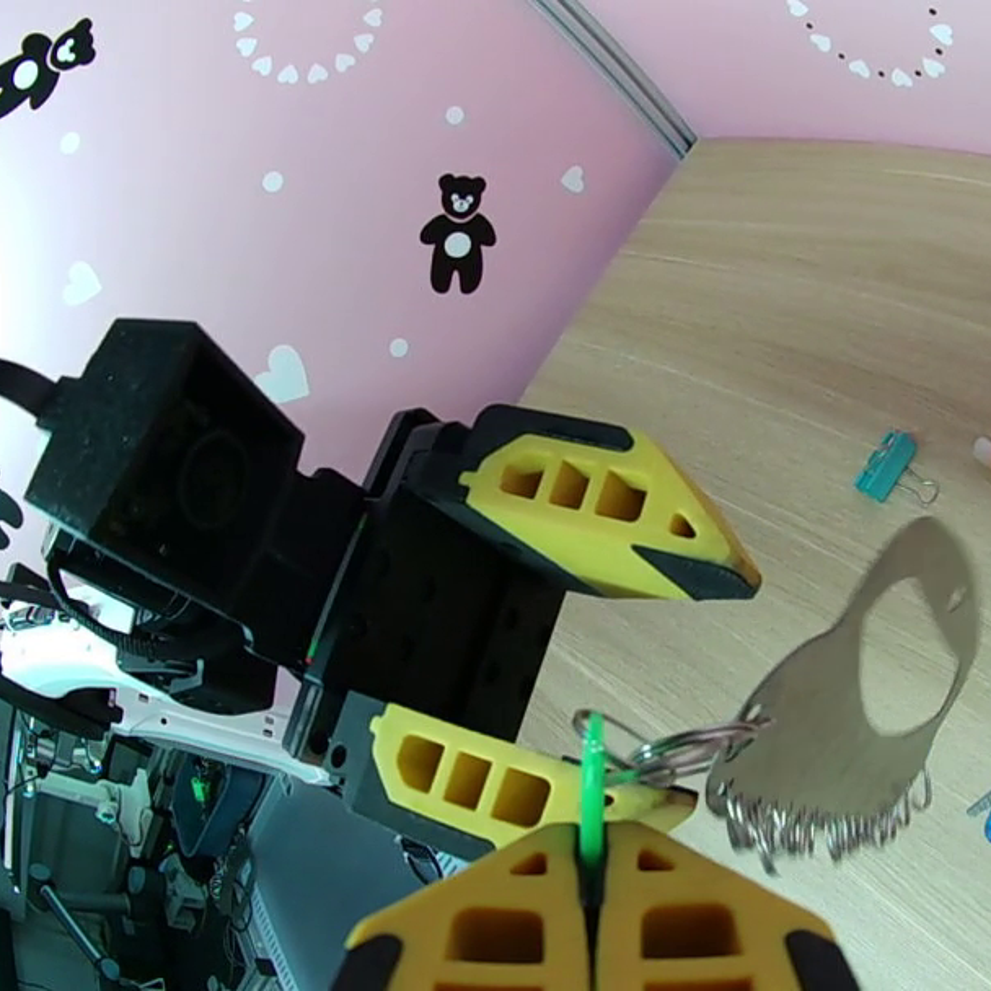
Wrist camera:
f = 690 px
1. After a quarter turn to the left, which edge would the teal binder clip be closer to, the top or bottom?
top
2. If someone blew on the teal binder clip from the side facing the middle of the photo, which way would it drift in the image, right or left?
right
